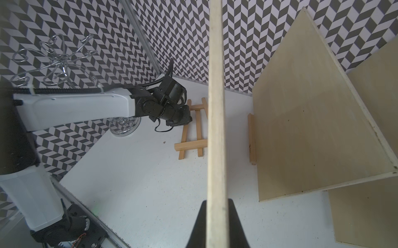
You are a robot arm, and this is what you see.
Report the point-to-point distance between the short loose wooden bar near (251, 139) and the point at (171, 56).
~0.589m
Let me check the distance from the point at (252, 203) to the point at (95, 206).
~0.548m
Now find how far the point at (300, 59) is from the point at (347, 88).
~0.161m
